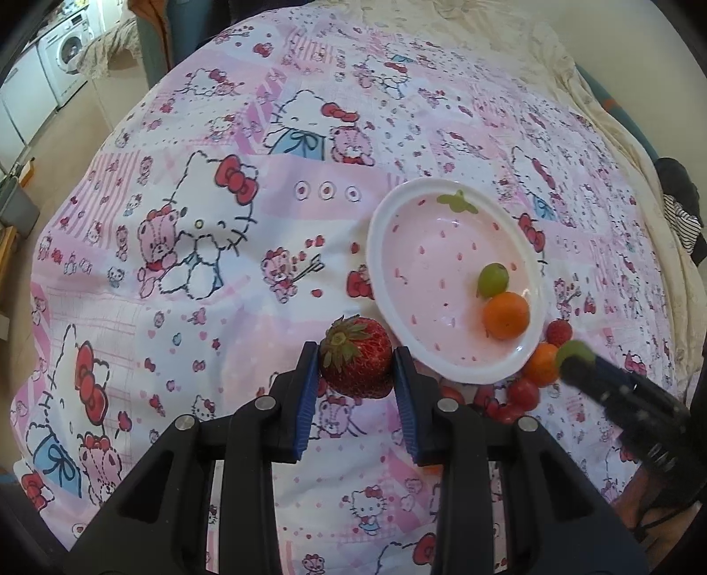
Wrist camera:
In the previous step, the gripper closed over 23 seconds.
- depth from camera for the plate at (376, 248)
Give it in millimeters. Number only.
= 210
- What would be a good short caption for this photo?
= Gripper holding a strawberry near a plate
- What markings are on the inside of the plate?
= It has small red seed-like marks scattered over pale pink, with a green leaf shape near the rim.
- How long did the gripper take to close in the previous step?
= The gripper took 23 seconds to close.
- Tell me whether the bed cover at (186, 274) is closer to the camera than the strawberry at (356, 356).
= No
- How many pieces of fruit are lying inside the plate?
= Two pieces
